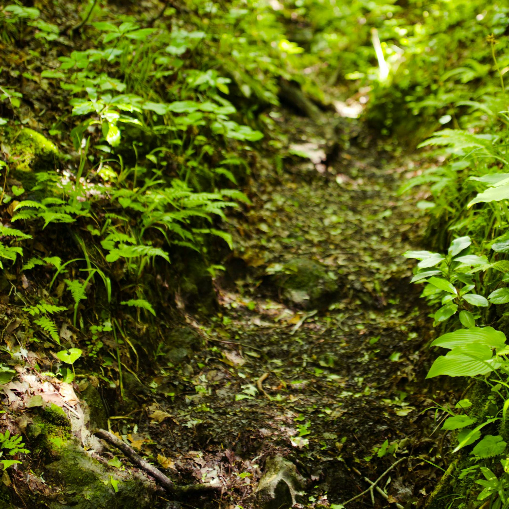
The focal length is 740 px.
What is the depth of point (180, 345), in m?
4.316
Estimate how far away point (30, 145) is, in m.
4.062
